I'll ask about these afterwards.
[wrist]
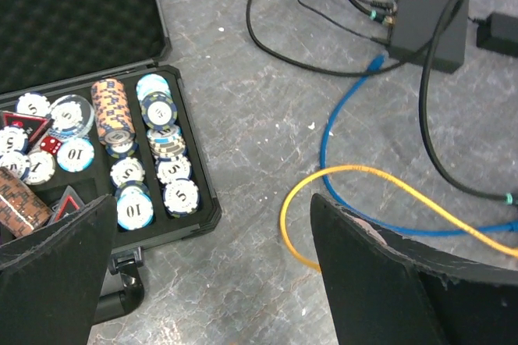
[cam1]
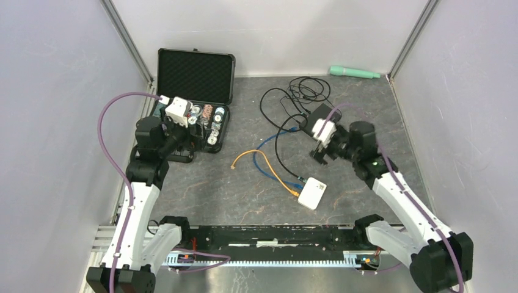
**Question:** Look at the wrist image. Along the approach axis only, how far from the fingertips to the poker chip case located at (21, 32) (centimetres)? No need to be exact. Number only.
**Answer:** 29

